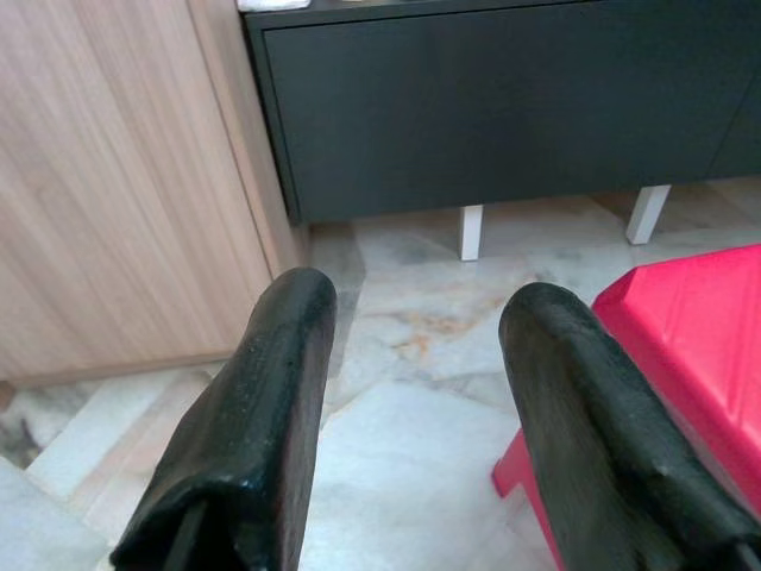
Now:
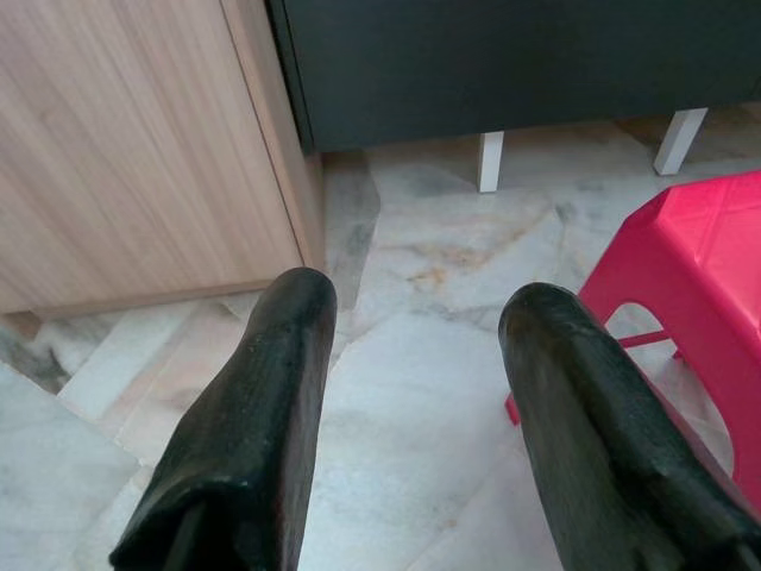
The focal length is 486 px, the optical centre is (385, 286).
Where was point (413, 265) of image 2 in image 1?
[397, 333]
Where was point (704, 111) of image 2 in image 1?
[668, 187]
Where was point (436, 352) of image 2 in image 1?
[421, 421]
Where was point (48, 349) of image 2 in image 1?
[20, 420]
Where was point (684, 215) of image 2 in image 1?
[651, 295]
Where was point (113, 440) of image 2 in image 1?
[82, 519]
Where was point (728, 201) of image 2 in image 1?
[690, 279]
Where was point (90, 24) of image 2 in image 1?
[92, 110]
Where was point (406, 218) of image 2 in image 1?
[390, 285]
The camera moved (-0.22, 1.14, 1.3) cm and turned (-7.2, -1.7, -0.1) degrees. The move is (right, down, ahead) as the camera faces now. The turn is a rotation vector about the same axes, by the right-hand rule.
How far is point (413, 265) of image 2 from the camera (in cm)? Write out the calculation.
Same point in image 1: (397, 333)
Lens distortion: small
Without the rotation = (397, 333) rotated by (7.2, 1.7, 0.1) degrees = (411, 272)
Shift in y = 272 - 265 = 7 px, too small to triangulate
Estimated depth ~ 95.3 cm
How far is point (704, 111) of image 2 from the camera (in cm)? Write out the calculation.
Same point in image 1: (668, 187)
Lens distortion: small
Without the rotation = (668, 187) rotated by (7.2, 1.7, 0.1) degrees = (698, 119)
Shift in y = 119 - 111 = 8 px, too small to triangulate
Estimated depth ~ 92.3 cm
